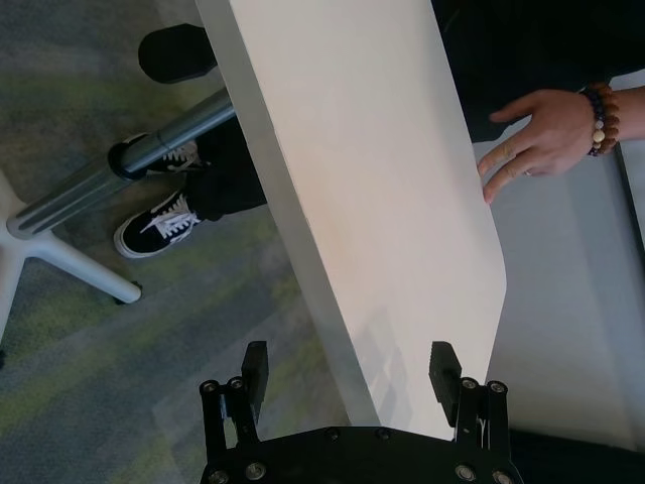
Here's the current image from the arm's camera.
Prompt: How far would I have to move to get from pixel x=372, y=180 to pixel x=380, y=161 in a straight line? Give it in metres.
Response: 0.021 metres

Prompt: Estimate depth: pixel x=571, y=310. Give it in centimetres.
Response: 126.4 centimetres

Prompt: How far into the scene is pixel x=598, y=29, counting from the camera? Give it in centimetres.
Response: 51.6 centimetres

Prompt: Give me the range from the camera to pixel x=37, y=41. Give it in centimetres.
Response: 85.2 centimetres

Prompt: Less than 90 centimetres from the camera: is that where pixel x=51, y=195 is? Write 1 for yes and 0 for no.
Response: 1

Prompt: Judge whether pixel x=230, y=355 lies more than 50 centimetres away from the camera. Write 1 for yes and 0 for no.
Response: 1

